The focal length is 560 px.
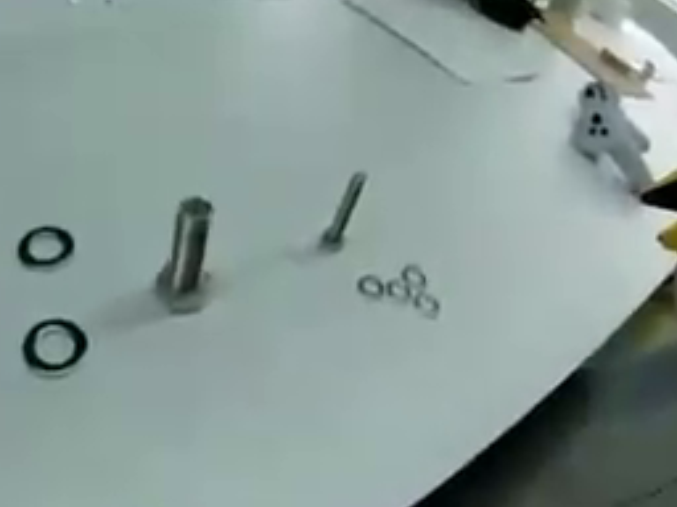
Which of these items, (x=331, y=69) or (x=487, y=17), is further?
(x=487, y=17)

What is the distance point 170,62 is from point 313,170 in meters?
0.188

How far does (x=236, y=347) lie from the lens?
0.980ft

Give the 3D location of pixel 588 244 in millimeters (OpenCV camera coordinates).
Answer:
(241, -15, 502)

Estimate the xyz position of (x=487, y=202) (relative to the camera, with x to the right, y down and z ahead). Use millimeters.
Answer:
(133, -47, 484)

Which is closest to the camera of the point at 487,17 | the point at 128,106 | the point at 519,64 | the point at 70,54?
the point at 128,106

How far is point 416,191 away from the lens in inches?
17.97

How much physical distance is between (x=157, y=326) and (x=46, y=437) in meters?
0.088

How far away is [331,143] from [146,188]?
0.168m

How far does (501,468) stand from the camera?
1.202ft

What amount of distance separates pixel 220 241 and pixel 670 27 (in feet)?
8.866

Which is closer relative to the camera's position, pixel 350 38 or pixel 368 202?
pixel 368 202

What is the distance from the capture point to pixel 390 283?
0.370 meters

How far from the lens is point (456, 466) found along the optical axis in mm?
292

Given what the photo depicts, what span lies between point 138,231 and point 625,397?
348 mm

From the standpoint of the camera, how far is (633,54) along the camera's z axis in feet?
4.360

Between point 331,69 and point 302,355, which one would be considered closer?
point 302,355

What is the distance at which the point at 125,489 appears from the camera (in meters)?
0.225

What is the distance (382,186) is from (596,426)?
243 millimetres

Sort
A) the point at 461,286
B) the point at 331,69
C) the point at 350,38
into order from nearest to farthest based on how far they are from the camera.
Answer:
the point at 461,286
the point at 331,69
the point at 350,38

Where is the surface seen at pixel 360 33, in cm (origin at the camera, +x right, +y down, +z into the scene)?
(3.6, -27.8, 67.0)

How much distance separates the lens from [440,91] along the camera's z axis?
618 millimetres

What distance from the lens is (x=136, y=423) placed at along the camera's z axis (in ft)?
0.817
